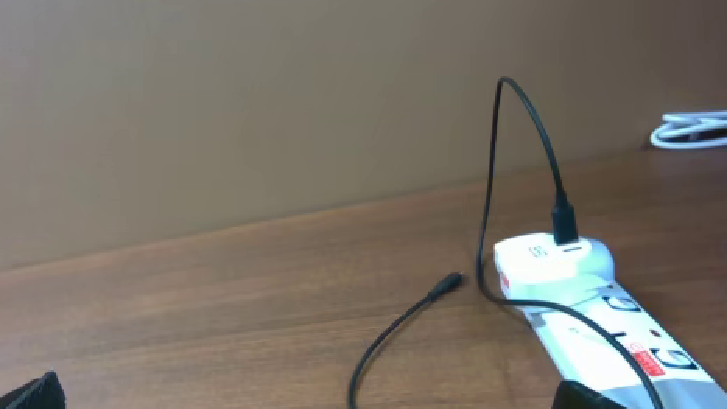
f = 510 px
1. Which is further off, the point at (492, 263) or the point at (369, 84)? Return JSON.
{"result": "point at (369, 84)"}
2. Distance from camera: which is greater, the point at (59, 369) or the point at (355, 132)? Return JSON.
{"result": "point at (355, 132)"}
3. What's the camera's distance to the point at (170, 293) (millimeters)? Return JSON.
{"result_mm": 521}
4. distance camera the point at (474, 251)
(in millimeters) Return JSON.
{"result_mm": 484}
5. The point at (355, 132) and the point at (503, 251): distance (millimeters)? Return JSON.
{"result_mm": 254}
6. what is distance of the point at (503, 251) to the camera
(in millimeters) Return JSON.
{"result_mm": 415}
